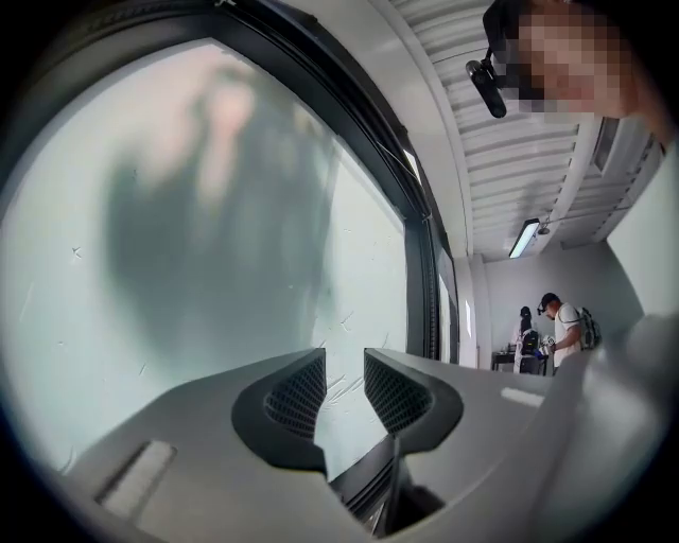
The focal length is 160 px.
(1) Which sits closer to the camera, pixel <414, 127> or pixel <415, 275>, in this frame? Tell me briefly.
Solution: Between pixel <414, 127> and pixel <415, 275>, the lens is nearest to pixel <415, 275>.
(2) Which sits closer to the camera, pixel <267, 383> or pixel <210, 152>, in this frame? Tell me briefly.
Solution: Between pixel <267, 383> and pixel <210, 152>, the lens is nearest to pixel <267, 383>.
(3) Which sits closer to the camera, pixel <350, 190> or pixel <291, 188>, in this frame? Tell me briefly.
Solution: Between pixel <350, 190> and pixel <291, 188>, the lens is nearest to pixel <291, 188>.
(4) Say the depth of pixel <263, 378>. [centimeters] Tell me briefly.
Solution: Pixel <263, 378> lies at roughly 6.6 cm from the camera.
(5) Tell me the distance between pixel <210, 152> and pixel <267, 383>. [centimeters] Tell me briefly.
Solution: Pixel <267, 383> lies at a distance from pixel <210, 152> of about 23.0 cm.
